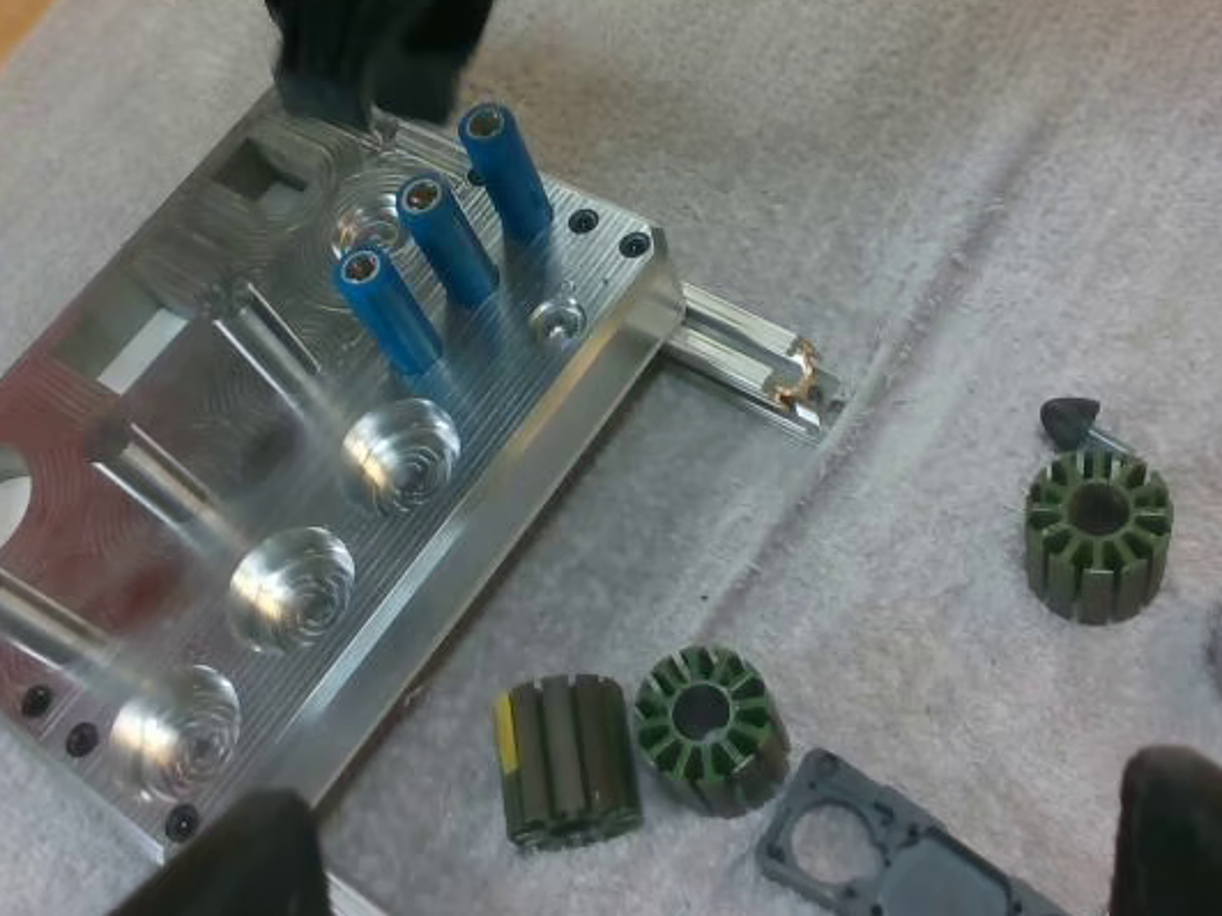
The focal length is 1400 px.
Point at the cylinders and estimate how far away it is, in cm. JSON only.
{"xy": [445, 242], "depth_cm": 42.2}
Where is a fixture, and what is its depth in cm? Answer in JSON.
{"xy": [242, 528], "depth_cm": 42.8}
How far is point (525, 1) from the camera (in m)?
0.586
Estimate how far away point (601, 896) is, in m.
0.401
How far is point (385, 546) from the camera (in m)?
0.412
